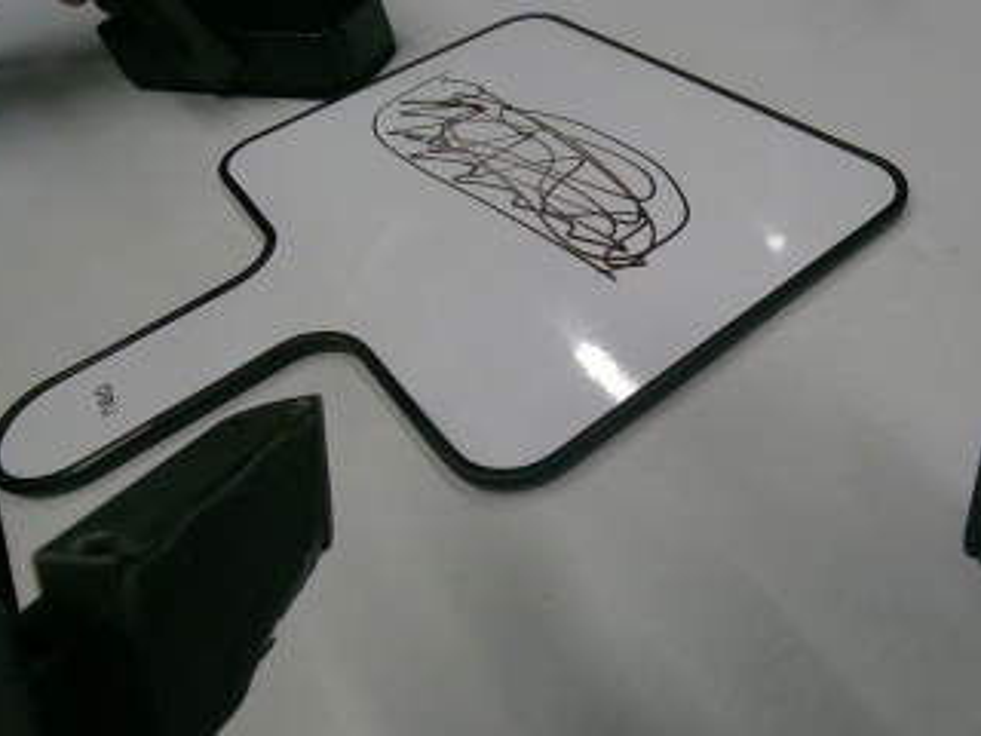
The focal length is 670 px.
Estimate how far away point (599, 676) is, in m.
0.12
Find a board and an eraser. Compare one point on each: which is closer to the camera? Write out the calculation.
Board: pixel (544, 243), depth ≈ 20.0 cm
Eraser: pixel (262, 38), depth ≈ 26.8 cm
Depths: 20.0 < 26.8
Answer: board
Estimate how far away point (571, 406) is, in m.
0.16
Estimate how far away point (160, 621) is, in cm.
6.0
